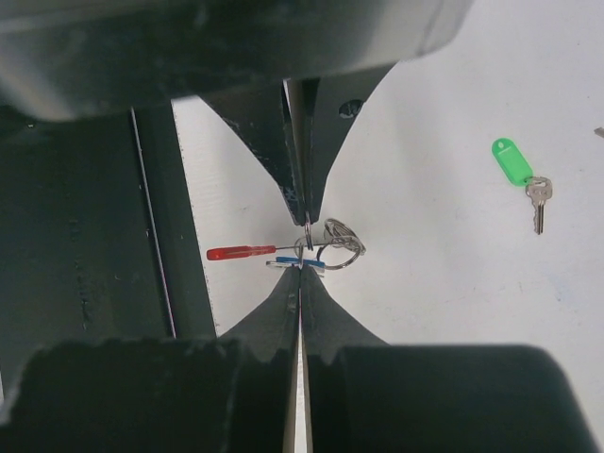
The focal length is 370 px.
How long is it, the green key located at (514, 165) in metres? -> 0.05 meters.
Let me know the depth of the green key located at (514, 165). Report lengths in metres. -> 0.33 meters.
Can the hand, opened 0.051 meters, get around the green key located at (514, 165)? True or false? -> True.
